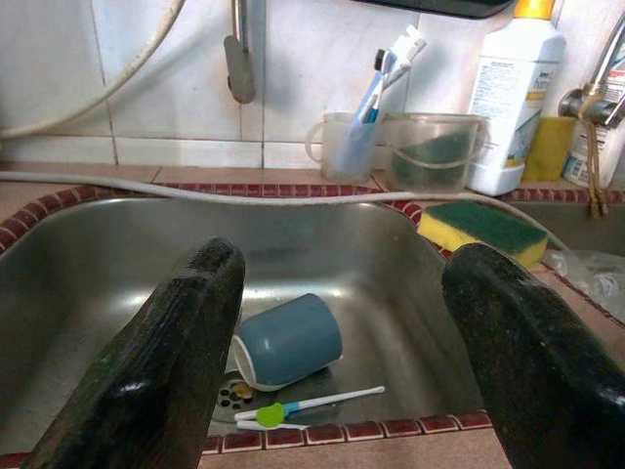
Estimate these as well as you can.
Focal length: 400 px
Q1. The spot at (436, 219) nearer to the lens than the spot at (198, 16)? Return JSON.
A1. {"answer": true}

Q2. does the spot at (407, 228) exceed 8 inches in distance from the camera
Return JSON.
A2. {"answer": true}

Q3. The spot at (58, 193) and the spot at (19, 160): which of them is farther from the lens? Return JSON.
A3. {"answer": "spot at (19, 160)"}

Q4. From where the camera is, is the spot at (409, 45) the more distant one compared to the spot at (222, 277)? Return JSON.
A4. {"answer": true}

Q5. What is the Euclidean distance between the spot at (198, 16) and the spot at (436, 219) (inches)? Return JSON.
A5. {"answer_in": 13.6}

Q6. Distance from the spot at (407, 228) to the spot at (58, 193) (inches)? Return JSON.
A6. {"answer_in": 14.8}

